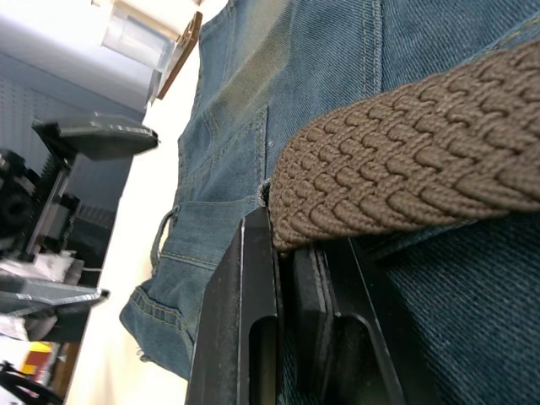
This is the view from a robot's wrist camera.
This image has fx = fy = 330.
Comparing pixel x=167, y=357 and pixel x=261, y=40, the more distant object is pixel x=261, y=40.
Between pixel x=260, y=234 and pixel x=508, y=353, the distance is 52mm.
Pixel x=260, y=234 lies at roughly 69mm from the camera.
